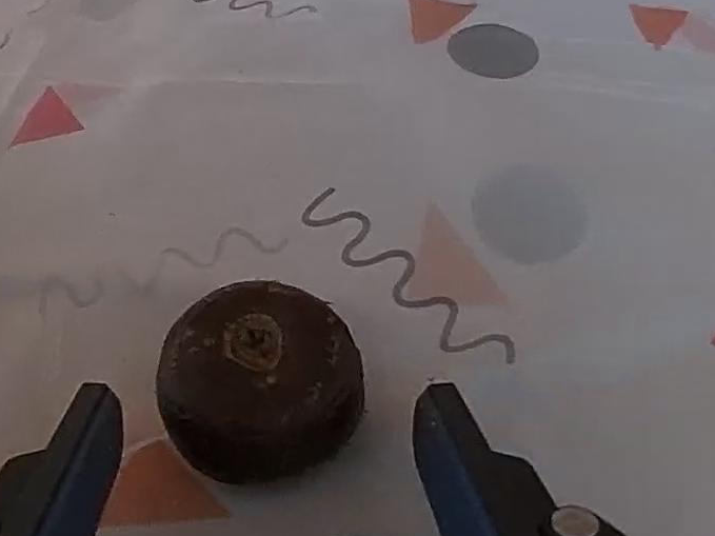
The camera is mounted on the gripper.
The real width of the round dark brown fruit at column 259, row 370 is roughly 0.04 m.
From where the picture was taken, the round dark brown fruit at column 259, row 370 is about 0.12 m away.
